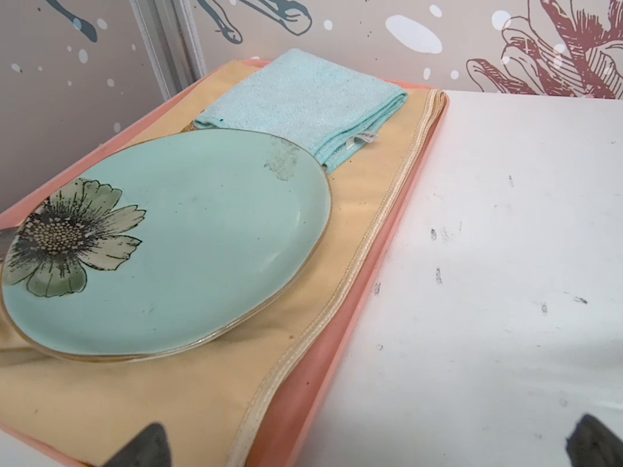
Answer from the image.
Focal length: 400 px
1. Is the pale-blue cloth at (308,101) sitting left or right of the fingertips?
left
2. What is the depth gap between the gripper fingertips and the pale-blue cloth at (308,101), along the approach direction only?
31.8 cm
